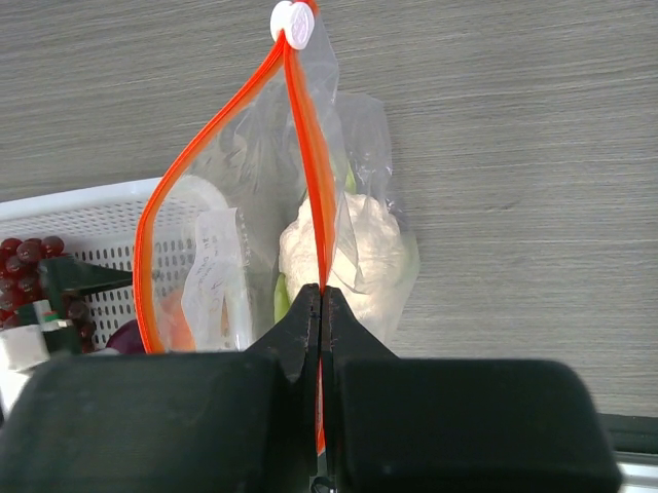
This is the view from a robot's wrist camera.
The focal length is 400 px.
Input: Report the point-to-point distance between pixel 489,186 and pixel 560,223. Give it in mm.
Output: 68
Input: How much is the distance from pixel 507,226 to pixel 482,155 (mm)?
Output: 67
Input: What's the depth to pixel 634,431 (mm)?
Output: 349
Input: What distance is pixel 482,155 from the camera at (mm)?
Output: 361
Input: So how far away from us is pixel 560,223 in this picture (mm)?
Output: 350
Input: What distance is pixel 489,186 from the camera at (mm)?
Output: 361
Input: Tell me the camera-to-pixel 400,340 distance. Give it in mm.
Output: 385
